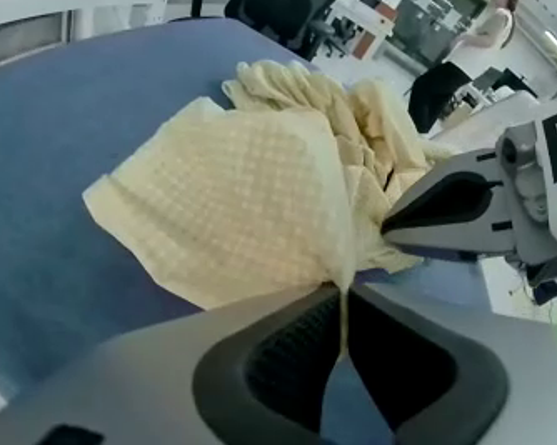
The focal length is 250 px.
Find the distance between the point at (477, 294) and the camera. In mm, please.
253 millimetres
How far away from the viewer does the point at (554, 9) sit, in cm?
152.4 centimetres
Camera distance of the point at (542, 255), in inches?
3.8 inches
